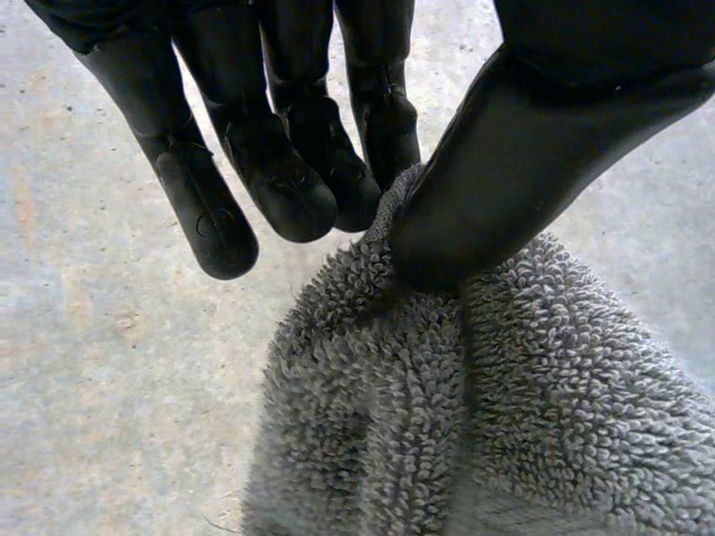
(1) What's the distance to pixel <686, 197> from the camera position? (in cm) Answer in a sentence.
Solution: Pixel <686, 197> appears at a camera distance of 105.3 centimeters.
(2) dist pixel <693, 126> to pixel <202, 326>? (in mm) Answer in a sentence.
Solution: The real-world distance between pixel <693, 126> and pixel <202, 326> is approximately 1264 millimeters.
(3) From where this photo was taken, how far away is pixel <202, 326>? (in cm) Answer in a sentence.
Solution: The range from the camera to pixel <202, 326> is 64.1 centimeters.
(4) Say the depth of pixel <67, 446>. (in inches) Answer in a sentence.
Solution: The estimated depth of pixel <67, 446> from the camera is 21.9 inches.
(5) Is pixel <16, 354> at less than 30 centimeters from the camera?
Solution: No
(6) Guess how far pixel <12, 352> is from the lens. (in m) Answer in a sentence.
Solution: Pixel <12, 352> lies at roughly 0.558 meters from the camera.
